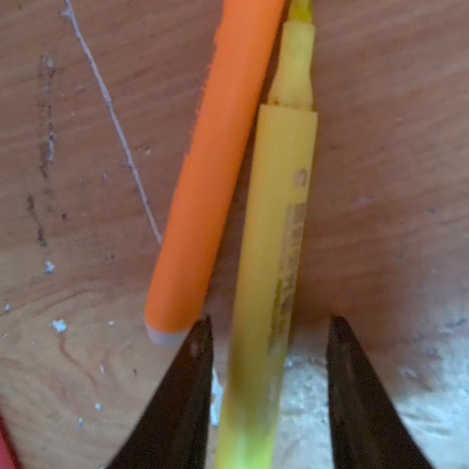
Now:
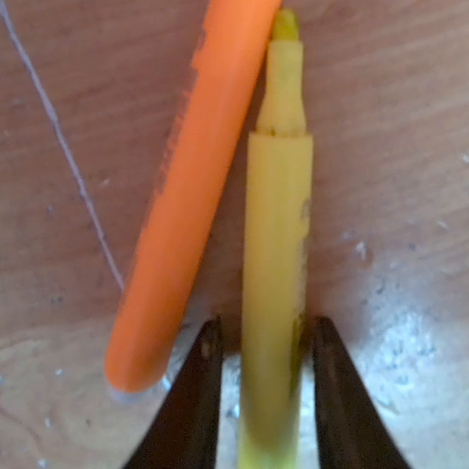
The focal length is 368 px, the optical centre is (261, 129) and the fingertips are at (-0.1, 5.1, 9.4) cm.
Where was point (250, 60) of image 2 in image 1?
[263, 35]
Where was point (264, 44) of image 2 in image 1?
[277, 22]
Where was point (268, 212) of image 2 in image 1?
[268, 180]
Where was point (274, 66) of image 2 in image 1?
[286, 42]
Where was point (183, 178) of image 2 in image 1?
[203, 148]
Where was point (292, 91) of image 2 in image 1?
[299, 62]
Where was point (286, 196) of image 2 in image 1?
[285, 165]
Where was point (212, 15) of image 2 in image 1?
out of view
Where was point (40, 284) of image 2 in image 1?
[97, 242]
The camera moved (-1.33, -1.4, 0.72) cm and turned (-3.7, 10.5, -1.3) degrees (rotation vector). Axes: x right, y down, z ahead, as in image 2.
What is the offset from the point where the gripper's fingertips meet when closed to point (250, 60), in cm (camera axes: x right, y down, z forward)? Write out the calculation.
In image 1: (263, 35)
Lens distortion: small
With the camera's turn undone = (263, 35) rotated by (3.7, -10.5, 1.3) degrees = (197, 7)
Shift in x = 197 − 250 = -53 px
Pixels from centre = 197 − 261 = -64 px
Depth = (focal length × move right − pixels from centre × move ahead) ÷ shift = (368 × (-1.33) − (-64) × 0.72) ÷ (-53) = (-489.44 − (-46.08)) ÷ (-53) = -443.36 ÷ (-53) = 8.4 cm
Right of the camera = (x − centre x) × depth ÷ focal length = (250 − 261) × 8.4 ÷ 368 = -0.3 cm
Down from the camera = (y − centre y) × depth ÷ focal length = (60 − 129) × 8.4 ÷ 368 = -1.6 cm
From the fingertips = (right, down, depth) − fingertips = (-0.3, -1.6, 8.4) − (-0.1, 5.1, 9.4) = (-0.2, -6.7, -1.0) cm
Would closing now pinch that exact spot? no
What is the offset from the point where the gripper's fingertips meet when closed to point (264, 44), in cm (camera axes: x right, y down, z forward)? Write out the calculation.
In image 1: (277, 22)
Lens distortion: small
With the camera's turn undone = (277, 22) rotated by (3.7, -10.5, 1.3) degrees = (212, -6)
Shift in x = 212 − 264 = -52 px
Pixels from centre = 212 − 261 = -49 px
Depth = (focal length × move right − pixels from centre × move ahead) ÷ shift = (368 × (-1.33) − (-49) × 0.72) ÷ (-52) = (-489.44 − (-35.28)) ÷ (-52) = -454.16 ÷ (-52) = 8.7 cm
Right of the camera = (x − centre x) × depth ÷ focal length = (264 − 261) × 8.7 ÷ 368 = 0.1 cm
Down from the camera = (y − centre y) × depth ÷ focal length = (44 − 129) × 8.7 ÷ 368 = -2.0 cm
From the fingertips = (right, down, depth) − fingertips = (0.1, -2.0, 8.7) − (-0.1, 5.1, 9.4) = (0.2, -7.1, -0.7) cm
Would closing now pinch that exact spot? no
